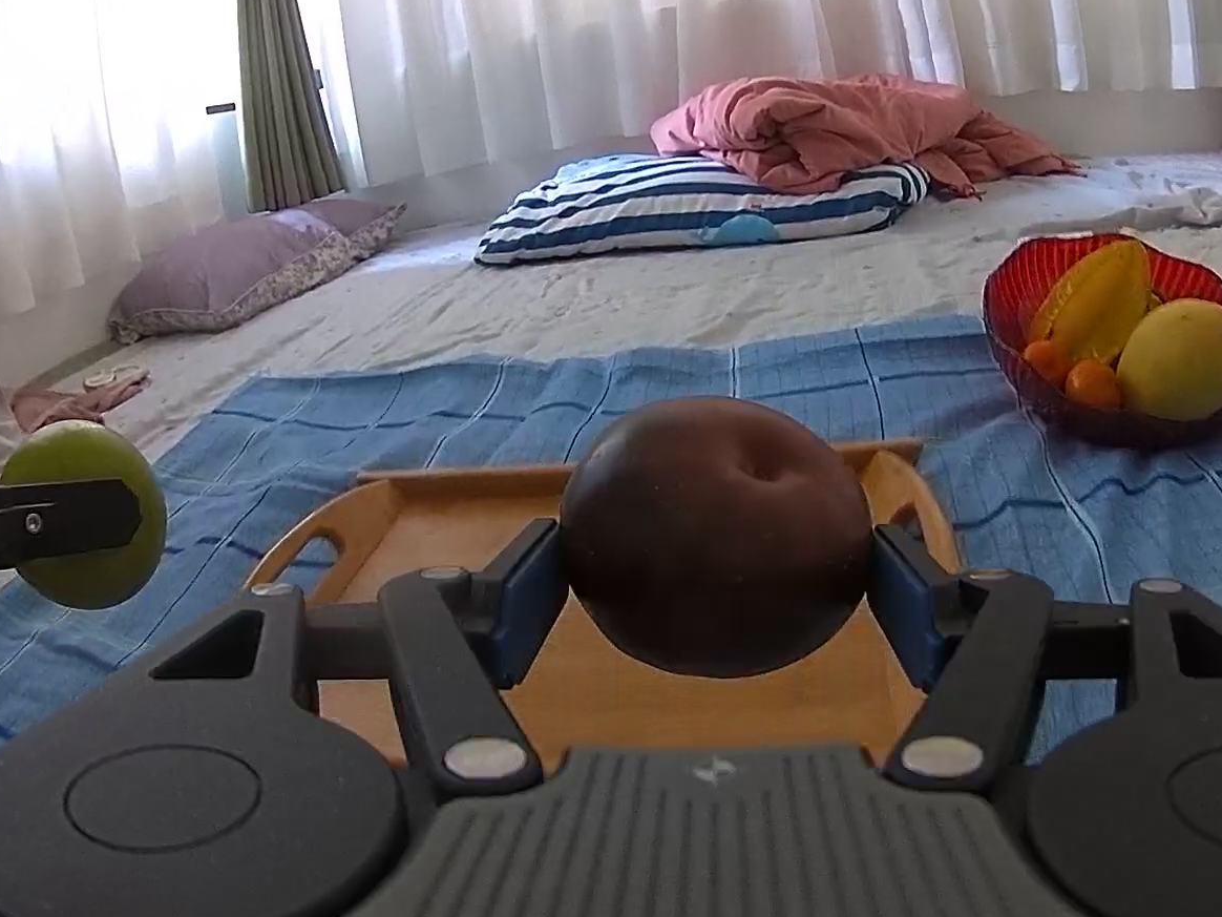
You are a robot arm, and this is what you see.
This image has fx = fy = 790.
<question>Going from the star fruit @ (1093, 296) to the red bowl @ (1016, 328), what are the camera-frame left/right, up/down and forward/back distances? Use cm.</question>
<answer>Left 4.4 cm, down 2.1 cm and forward 3.8 cm.</answer>
<question>Which is it for the yellow mango to reach the dark brown-purple fruit @ (715, 533): farther from the camera, or closer to it?</question>
<answer>Closer.</answer>
<question>In terms of the image's left and right, which way does the yellow mango go to reach the dark brown-purple fruit @ (715, 533)?</question>
<answer>Left.</answer>
<question>Compared to the red bowl @ (1016, 328), is the dark brown-purple fruit @ (715, 533) down or up on screen?</question>
<answer>Down.</answer>
<question>Please say whether the dark brown-purple fruit @ (715, 533) is narrow enough for gripper fingers that open to 9.1 cm. Reply YES or NO.</question>
<answer>YES.</answer>
<question>If the robot picked up the dark brown-purple fruit @ (715, 533) and carried it over to the yellow mango, would it move up or down in the image?</question>
<answer>Up.</answer>
